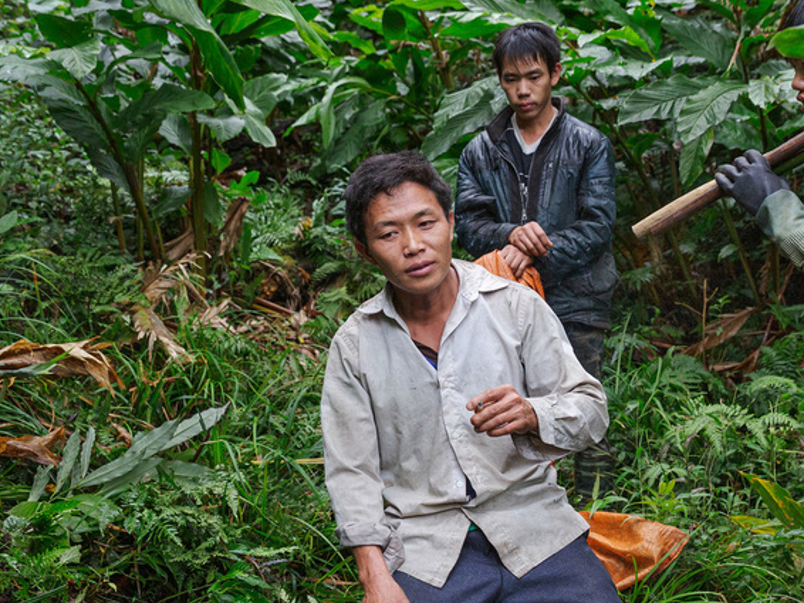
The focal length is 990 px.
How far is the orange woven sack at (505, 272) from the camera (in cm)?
375.2
